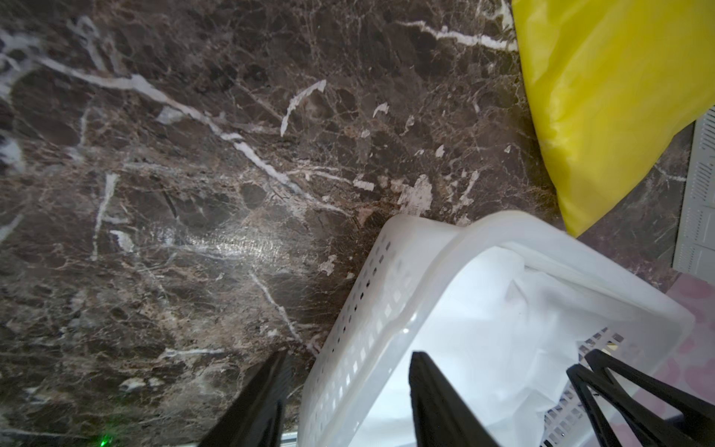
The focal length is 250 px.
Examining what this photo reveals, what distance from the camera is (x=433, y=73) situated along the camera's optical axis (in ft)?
0.586

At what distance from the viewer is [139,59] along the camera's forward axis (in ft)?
0.417

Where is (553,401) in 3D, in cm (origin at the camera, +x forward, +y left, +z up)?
(30.2, -24.6, -20.3)

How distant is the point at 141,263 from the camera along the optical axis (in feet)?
0.536

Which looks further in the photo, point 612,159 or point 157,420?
point 612,159

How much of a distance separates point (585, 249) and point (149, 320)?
281 millimetres

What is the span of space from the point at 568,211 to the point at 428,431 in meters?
0.278

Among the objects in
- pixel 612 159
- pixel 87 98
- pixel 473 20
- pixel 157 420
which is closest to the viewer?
pixel 87 98

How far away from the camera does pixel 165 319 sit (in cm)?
18.3

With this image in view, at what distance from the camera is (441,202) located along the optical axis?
0.224m

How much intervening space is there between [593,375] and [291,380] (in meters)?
0.314

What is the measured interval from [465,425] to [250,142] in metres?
0.162

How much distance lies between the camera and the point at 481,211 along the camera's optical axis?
24.5cm

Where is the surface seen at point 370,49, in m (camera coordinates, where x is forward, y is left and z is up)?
(0.159, -0.013, 0.103)

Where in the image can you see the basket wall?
(360, 310)

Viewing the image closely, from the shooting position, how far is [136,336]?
0.181 m

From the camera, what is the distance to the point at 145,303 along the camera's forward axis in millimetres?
174

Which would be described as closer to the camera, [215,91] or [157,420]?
[215,91]
